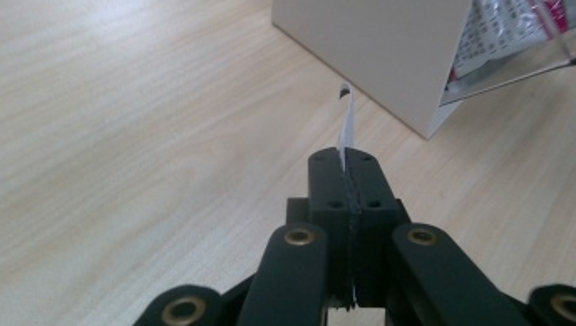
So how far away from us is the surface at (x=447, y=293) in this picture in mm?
56 millimetres.

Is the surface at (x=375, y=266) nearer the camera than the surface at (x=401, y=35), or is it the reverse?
The surface at (x=375, y=266).

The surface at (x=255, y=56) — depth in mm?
219 millimetres.

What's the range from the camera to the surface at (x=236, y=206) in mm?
168 millimetres.

